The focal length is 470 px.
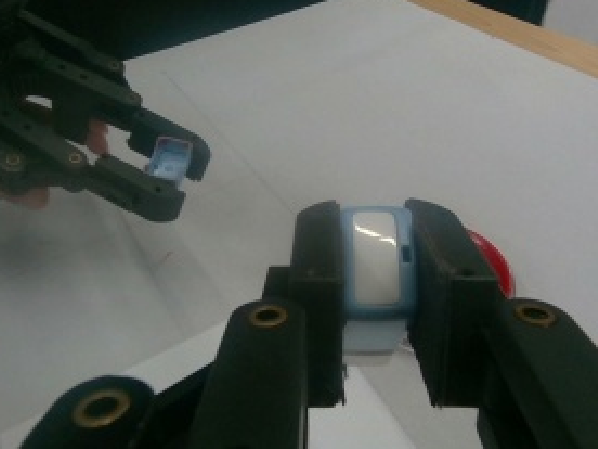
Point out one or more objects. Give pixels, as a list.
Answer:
- dish (495, 250)

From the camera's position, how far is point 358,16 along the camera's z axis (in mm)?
519

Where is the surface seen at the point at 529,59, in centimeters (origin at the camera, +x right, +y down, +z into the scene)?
(21.4, -15.3, 41.7)

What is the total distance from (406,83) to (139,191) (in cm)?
28.0

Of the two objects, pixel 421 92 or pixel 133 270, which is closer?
pixel 133 270

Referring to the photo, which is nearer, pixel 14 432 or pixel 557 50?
pixel 14 432

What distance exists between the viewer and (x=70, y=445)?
0.051 metres

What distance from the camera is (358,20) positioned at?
510 millimetres

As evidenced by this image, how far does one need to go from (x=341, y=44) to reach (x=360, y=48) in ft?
0.072

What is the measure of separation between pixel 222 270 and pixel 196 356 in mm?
55

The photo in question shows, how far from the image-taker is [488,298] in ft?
0.224

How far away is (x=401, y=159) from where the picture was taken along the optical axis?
0.331 metres

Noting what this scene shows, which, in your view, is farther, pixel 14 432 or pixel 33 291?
pixel 33 291

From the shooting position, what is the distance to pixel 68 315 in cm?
26.4

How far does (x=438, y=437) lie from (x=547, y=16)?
5.859ft

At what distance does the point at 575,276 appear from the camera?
24.4 centimetres

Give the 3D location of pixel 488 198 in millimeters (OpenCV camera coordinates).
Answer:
(122, -17, 294)

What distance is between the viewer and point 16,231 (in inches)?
12.51
